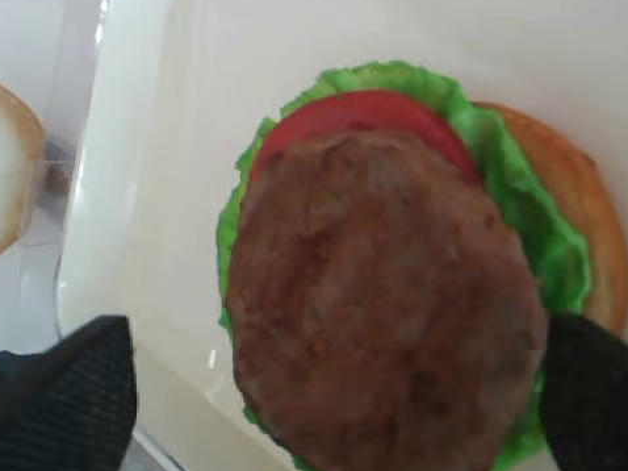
What distance along the pointing axis separates the jaws from the tomato slice at column 363, row 121? Use m. Round it.
Answer: roughly 0.06 metres
Is the gripper's aim off the tomato slice at column 363, row 121 by no more than 0.02 metres?
Answer: no
